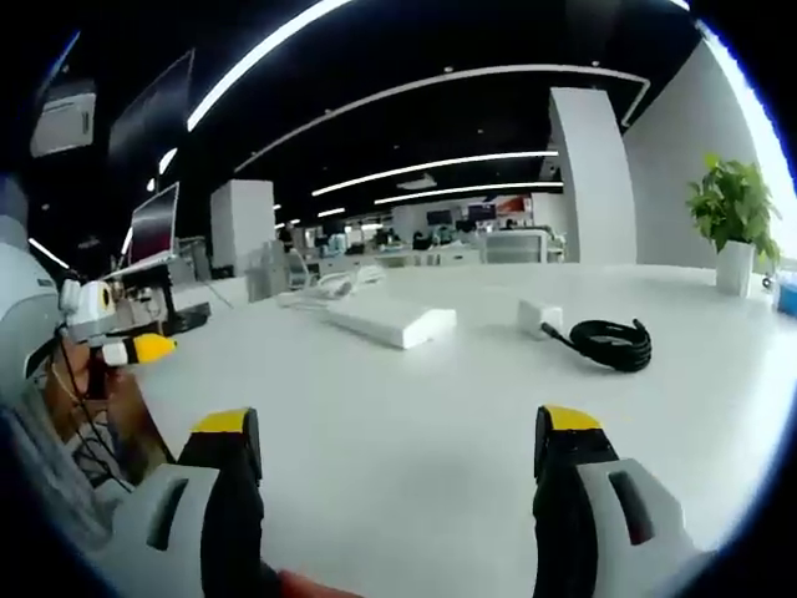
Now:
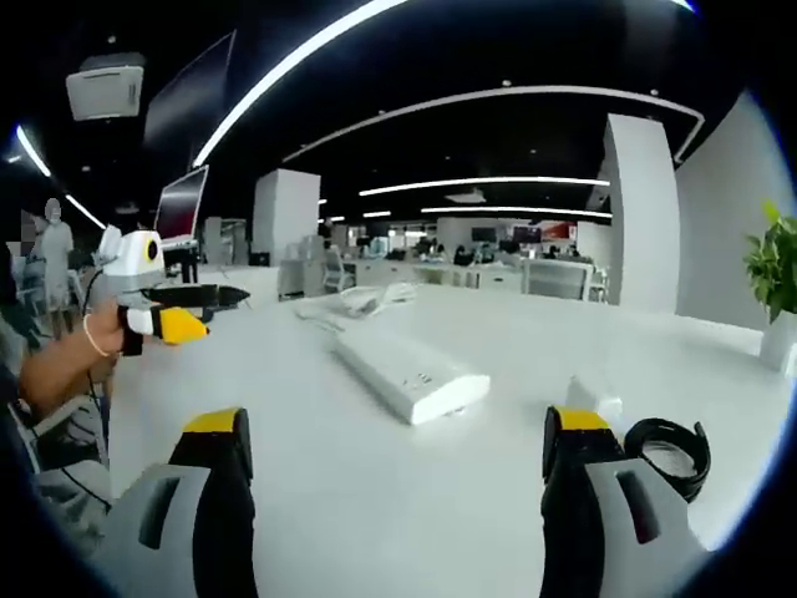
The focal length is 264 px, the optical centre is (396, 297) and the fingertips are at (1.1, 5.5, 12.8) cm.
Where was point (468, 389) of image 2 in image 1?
[441, 320]
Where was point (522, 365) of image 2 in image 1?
[484, 308]
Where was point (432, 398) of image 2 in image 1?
[416, 327]
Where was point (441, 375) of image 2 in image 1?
[419, 312]
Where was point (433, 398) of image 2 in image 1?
[416, 326]
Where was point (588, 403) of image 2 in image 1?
[533, 314]
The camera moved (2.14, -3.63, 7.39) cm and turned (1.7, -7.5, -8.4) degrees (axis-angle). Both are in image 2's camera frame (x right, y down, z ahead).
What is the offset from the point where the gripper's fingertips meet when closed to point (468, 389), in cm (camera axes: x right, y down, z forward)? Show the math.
Match in image 1: (441, 320)
Lens distortion: too large to triangulate
Estimated depth: about 22.2 cm
Right of the camera: about 6.5 cm
Down from the camera: about 8.3 cm
From the fingertips = (right, down, depth) - fingertips = (6.5, 8.3, 22.2) - (1.1, 5.5, 12.8) = (5.4, 2.8, 9.4) cm
Between the fingers? no
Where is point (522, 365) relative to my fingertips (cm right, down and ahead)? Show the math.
Match in image 1: (484, 308)
Lens distortion: too large to triangulate
Estimated depth: about 31.0 cm
Right of the camera: about 16.5 cm
Down from the camera: about 9.0 cm
From the fingertips = (right, down, depth) - fingertips = (16.5, 9.0, 31.0) - (1.1, 5.5, 12.8) = (15.4, 3.5, 18.2) cm
Between the fingers? no
